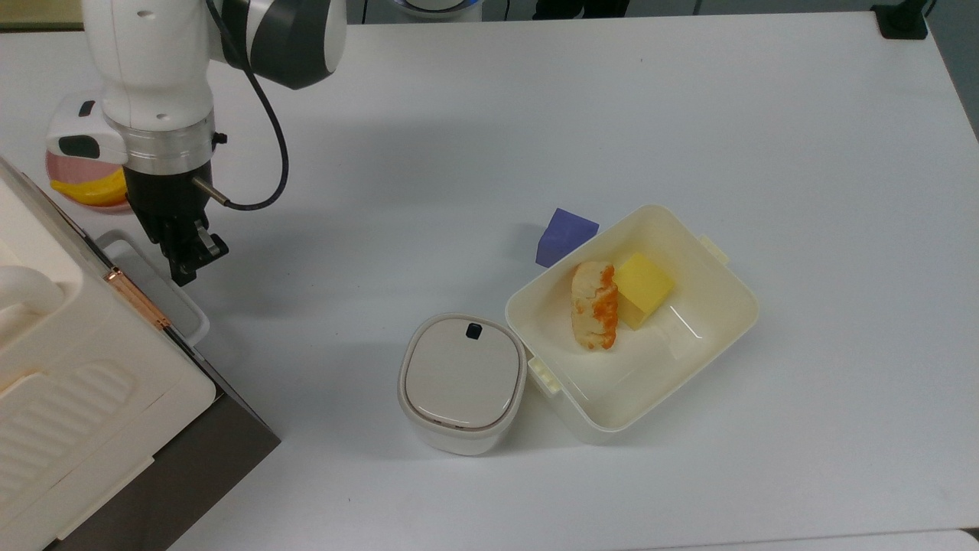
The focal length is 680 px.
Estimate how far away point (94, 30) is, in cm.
49.1
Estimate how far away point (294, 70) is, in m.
0.582
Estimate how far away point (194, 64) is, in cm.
52.8
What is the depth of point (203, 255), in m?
0.654
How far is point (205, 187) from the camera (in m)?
0.629
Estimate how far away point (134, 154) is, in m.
0.564
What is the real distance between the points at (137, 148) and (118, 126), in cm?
2.2
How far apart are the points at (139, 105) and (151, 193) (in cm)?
9.7
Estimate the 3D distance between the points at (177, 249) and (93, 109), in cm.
16.0
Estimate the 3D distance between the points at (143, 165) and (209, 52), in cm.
11.2
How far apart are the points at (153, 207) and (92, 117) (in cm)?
9.0
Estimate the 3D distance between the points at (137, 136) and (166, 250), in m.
0.180
